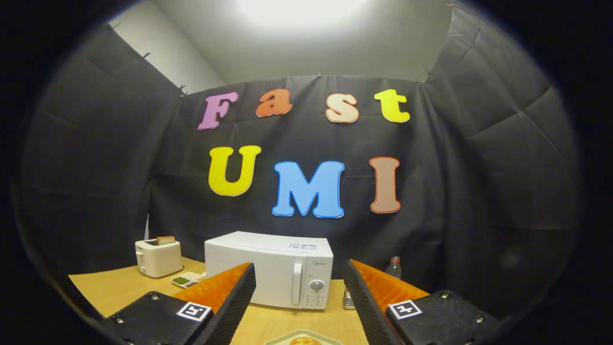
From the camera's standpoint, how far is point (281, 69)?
225.9cm

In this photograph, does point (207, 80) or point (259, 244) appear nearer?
point (259, 244)

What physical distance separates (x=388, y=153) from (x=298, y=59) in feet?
6.661

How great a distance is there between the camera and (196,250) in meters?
0.849

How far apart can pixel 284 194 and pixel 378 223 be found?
46.9 cm

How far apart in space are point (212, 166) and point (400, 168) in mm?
999

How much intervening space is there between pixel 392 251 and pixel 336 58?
7.936 ft

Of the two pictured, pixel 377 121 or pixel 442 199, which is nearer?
pixel 442 199

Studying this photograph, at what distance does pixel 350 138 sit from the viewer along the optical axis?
0.944 meters

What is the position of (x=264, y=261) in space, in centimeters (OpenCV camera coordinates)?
(-11.7, 28.3, 47.2)

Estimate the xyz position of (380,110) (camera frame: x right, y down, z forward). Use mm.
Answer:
(417, -411, 974)

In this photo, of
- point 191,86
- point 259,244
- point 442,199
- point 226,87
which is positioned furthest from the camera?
point 191,86

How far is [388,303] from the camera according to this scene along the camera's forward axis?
7.5 centimetres

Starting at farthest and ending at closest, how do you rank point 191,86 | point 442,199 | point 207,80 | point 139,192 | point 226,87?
point 207,80 > point 191,86 > point 226,87 > point 139,192 > point 442,199

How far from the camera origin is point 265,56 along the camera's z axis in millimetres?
2033

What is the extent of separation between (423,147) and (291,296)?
0.947 m

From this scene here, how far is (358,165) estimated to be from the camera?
0.892 m

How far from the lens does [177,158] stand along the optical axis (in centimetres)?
102.3

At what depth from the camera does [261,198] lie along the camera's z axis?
90.2cm

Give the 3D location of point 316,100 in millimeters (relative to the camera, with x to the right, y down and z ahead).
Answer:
(60, -485, 1051)

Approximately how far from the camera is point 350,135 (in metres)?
0.949

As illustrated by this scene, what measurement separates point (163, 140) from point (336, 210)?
127.4 cm

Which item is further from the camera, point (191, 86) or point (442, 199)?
point (191, 86)
